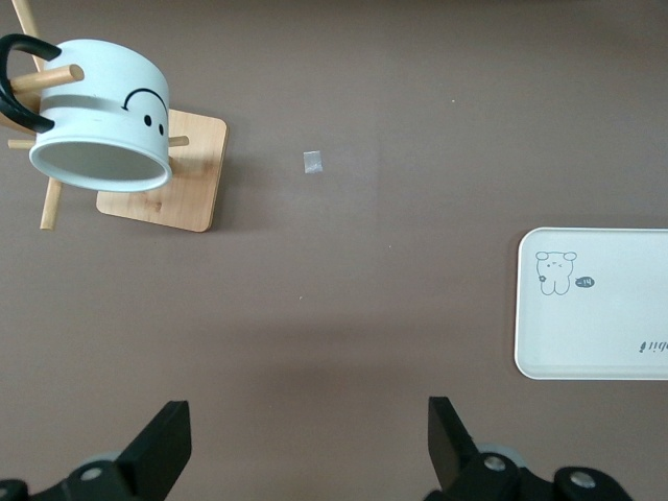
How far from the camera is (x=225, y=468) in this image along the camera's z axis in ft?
1.942

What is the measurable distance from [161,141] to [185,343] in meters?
0.352

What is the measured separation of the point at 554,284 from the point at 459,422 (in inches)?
20.81

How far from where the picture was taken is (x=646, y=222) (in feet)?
1.895

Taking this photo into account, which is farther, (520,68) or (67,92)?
(520,68)

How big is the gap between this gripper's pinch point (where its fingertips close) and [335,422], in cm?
46.2

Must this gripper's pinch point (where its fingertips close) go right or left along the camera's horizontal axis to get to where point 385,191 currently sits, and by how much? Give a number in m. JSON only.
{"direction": "right", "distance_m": 0.079}

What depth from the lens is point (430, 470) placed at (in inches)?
23.36

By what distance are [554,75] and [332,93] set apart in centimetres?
31.5

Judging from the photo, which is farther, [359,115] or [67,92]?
[359,115]

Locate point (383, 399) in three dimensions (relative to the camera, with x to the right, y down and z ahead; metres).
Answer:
(0.067, 0.210, 0.588)

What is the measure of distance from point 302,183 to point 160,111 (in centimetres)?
26.9

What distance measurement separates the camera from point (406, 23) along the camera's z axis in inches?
22.15

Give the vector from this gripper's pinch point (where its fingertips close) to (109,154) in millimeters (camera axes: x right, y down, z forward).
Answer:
(-180, -146, 171)

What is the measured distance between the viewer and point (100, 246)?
0.575 meters

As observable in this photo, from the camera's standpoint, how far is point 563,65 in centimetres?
56.6

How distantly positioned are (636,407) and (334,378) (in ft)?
1.466

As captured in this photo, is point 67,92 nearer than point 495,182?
Yes

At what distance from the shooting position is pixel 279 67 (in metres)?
0.565

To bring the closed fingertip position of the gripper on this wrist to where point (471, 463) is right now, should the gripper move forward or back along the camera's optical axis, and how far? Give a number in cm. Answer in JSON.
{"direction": "back", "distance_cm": 5.8}

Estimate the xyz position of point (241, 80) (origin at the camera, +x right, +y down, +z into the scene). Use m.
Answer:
(-0.134, -0.245, 0.565)

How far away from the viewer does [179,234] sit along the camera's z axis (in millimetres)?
575

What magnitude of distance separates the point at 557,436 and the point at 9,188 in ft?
2.857

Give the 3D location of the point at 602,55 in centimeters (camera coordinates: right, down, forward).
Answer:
(37.5, -28.1, 56.5)

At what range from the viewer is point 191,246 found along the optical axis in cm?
57.6
